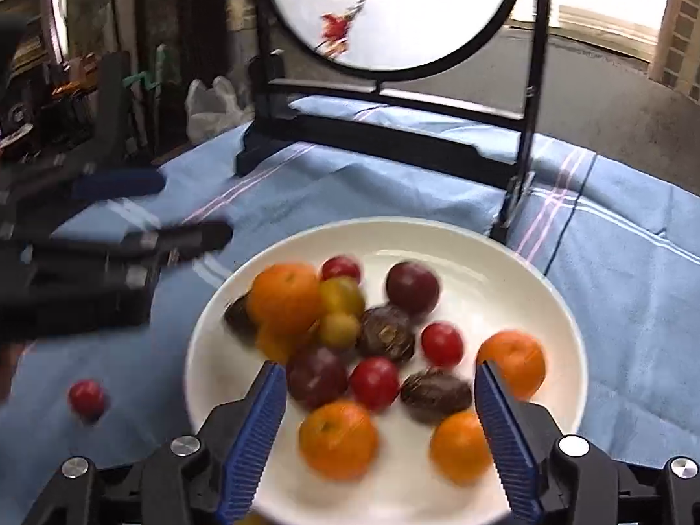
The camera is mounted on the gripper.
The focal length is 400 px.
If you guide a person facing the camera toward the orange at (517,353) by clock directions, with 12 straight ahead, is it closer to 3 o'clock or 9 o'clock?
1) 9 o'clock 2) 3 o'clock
1
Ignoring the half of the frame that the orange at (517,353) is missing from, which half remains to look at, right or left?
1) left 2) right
2
